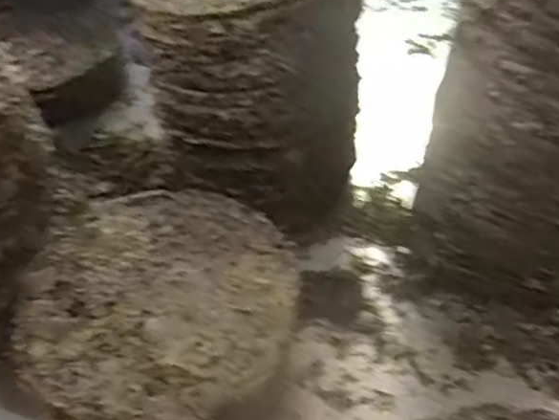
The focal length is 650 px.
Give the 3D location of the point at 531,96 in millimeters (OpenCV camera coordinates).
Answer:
(158, -70, 413)

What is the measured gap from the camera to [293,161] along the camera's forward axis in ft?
2.011

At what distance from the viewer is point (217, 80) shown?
571 millimetres

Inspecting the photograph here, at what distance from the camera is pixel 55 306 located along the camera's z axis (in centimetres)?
48.1

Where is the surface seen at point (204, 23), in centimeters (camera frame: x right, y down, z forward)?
(-6.1, -15.1, 54.8)

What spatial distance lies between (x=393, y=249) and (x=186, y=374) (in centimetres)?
29.7

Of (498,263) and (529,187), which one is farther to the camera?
(498,263)

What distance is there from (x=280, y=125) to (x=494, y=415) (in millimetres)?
306

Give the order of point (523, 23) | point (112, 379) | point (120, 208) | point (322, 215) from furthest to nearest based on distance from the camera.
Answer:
point (322, 215)
point (120, 208)
point (112, 379)
point (523, 23)

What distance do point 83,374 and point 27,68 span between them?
20.71 inches

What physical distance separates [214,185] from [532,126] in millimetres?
316

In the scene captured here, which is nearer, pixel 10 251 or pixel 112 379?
pixel 112 379

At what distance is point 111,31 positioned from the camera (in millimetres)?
854

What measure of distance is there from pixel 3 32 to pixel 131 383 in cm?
64.3

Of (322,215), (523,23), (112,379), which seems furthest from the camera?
(322,215)

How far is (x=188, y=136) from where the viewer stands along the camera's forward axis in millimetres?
631

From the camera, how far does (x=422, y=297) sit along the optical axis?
2.012ft

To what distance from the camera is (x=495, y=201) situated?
0.497 m

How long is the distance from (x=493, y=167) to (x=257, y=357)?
8.63 inches

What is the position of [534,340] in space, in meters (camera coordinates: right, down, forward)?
(0.231, 0.118, 0.577)

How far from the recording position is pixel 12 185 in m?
0.497

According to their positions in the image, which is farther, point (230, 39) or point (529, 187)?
point (230, 39)

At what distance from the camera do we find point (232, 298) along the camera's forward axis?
0.486m
